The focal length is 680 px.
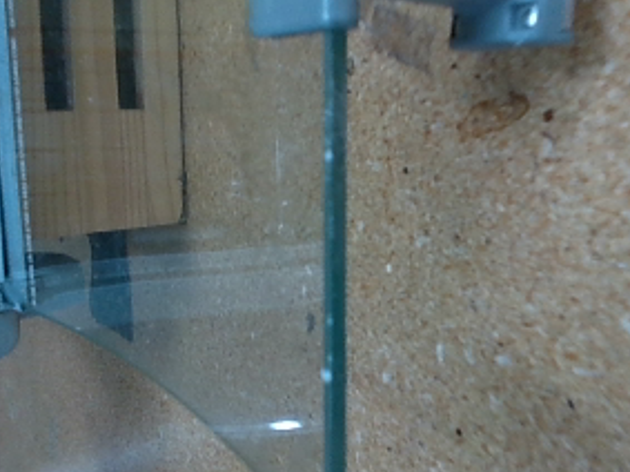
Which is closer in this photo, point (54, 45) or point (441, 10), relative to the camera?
point (441, 10)

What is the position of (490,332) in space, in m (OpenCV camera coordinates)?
(0.038, 0.021, 0.148)

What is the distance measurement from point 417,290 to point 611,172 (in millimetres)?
59

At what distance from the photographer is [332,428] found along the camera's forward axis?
97 millimetres

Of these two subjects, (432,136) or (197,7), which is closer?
(432,136)

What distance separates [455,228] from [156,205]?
139 millimetres

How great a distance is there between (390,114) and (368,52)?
0.70 inches

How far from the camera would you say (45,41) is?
0.23 meters

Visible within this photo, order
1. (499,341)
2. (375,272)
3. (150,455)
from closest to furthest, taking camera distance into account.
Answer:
(499,341) → (375,272) → (150,455)

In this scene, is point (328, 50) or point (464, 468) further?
point (464, 468)

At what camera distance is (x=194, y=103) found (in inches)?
9.84

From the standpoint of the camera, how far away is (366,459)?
0.628 feet

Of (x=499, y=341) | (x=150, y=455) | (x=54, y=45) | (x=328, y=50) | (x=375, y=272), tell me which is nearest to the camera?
(x=328, y=50)

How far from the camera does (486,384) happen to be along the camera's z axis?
5.93 inches

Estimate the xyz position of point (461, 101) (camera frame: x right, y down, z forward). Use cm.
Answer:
(3.2, -2.9, 14.7)

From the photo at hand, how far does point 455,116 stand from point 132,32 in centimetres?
14.0

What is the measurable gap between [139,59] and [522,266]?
0.540 feet

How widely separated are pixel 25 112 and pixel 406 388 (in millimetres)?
151

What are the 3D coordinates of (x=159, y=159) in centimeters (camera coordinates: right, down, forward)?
(-5.8, -2.9, 25.6)

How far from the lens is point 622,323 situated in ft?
0.40

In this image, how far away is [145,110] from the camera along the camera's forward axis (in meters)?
0.25

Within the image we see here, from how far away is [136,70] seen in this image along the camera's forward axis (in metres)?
0.24

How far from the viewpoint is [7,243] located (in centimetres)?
22.9
